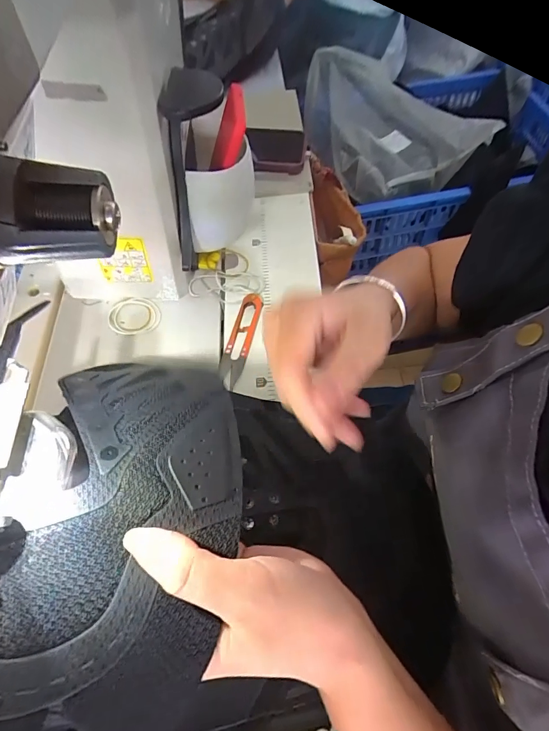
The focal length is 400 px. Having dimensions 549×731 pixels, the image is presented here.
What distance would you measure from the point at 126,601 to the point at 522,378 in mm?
238

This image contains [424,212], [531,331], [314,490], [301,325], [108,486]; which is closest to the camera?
[108,486]

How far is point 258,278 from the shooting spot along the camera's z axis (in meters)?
0.475

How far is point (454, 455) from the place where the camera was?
0.911ft

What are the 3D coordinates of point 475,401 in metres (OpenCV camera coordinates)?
(0.135, 0.024, 0.267)

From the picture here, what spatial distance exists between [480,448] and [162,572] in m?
0.204

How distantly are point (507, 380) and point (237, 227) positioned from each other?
0.302 metres

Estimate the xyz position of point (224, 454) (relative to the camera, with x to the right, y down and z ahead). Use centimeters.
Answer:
(-2.6, 4.7, 21.0)

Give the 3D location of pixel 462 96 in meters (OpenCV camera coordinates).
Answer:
(0.478, -0.685, 1.012)

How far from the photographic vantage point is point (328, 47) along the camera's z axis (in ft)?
2.998

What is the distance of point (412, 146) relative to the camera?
2.796 feet

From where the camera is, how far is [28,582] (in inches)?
6.26

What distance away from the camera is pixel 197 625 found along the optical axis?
0.544 feet

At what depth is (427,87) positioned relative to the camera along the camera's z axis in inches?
37.50

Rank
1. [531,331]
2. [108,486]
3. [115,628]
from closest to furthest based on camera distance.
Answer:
[115,628] < [108,486] < [531,331]

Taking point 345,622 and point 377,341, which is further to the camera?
point 377,341

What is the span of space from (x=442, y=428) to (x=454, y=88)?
3.504 feet

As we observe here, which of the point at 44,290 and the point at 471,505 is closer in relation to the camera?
the point at 471,505

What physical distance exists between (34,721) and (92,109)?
1.088ft

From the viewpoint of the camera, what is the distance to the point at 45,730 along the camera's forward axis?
140 millimetres

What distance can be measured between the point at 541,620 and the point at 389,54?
1.225 metres

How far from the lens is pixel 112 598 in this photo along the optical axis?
164 millimetres
